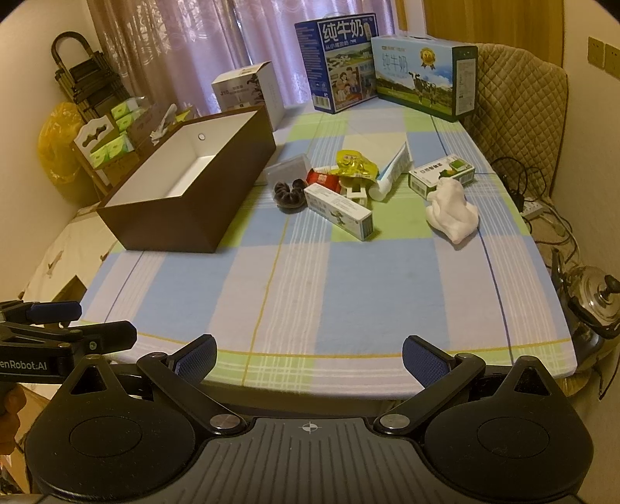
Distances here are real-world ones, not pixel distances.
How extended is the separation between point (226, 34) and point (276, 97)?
42.18 inches

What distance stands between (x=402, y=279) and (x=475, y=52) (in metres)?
0.632

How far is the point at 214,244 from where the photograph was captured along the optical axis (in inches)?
17.49

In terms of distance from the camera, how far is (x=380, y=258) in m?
0.373

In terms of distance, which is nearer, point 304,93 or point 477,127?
point 477,127

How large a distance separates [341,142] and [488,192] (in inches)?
13.28

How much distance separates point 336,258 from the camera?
38.9 cm

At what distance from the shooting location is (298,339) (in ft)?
1.046

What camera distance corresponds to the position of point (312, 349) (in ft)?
1.009

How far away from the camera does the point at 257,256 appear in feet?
1.380

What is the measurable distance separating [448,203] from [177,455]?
15.33 inches

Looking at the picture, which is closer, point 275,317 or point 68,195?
point 275,317

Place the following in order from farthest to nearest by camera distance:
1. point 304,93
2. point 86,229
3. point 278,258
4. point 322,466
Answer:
point 304,93, point 86,229, point 278,258, point 322,466

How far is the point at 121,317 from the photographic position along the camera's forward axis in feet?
1.287

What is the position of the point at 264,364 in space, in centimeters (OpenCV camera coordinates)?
(-5.0, 10.6, 30.6)

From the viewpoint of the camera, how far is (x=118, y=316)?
0.395 m

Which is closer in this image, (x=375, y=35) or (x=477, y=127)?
(x=375, y=35)

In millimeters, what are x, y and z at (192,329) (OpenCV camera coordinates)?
(-155, 80, 354)

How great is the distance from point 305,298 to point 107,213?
0.392 metres

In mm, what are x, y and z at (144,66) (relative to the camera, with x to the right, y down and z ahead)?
(-1120, -1364, 1355)

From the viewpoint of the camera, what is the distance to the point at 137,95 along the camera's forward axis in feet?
4.994

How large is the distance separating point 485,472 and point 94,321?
1.804 ft

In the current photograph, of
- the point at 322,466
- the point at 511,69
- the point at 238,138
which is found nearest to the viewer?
the point at 322,466
